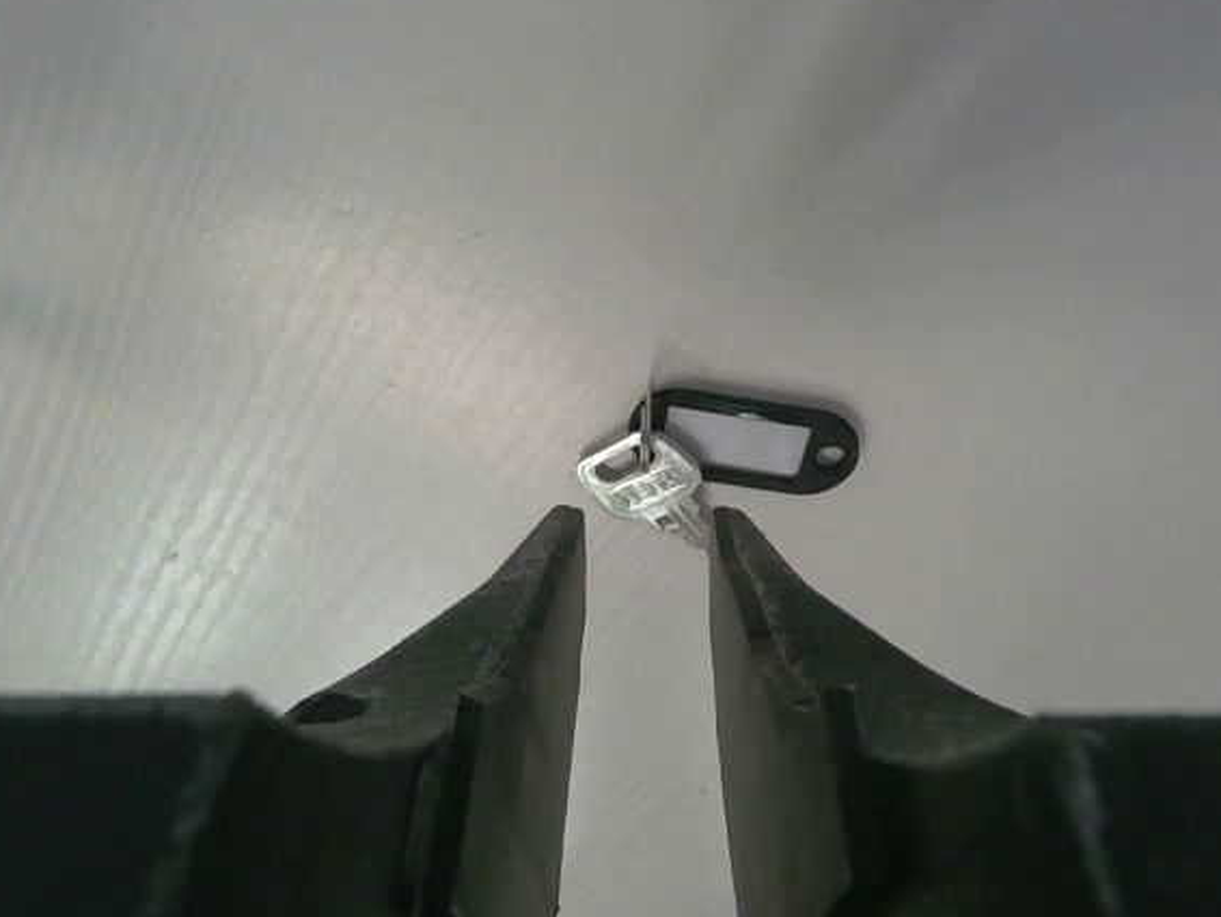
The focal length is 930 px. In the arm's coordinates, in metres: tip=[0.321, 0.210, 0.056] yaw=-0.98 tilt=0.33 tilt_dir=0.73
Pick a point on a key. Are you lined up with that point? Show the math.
Key: at (643, 493)
Going straight down, the gripper lands at: (655, 375)
Offset right in the picture ≈ -0.002 m
Offset up in the picture ≈ -0.030 m
Picture right, in the arm's axes = (cos(yaw), sin(yaw)) = (cos(-0.98), sin(-0.98)) = (0.557, -0.830)
Picture up, in the arm's axes = (-sin(yaw), cos(yaw)) = (0.830, 0.557)
Move = offset right · picture right + offset up · picture up = -0.002 · (0.557, -0.830) + (-0.030) · (0.830, 0.557) = (-0.026, -0.015) m
New position = tip + move = (0.321, 0.210) + (-0.026, -0.015) = (0.295, 0.195) m
Length of the move = √((-0.026)² + (-0.015)²) = 0.030 m
Lined up (within 0.02 m)? 0.030 ≥ 0.02, so no
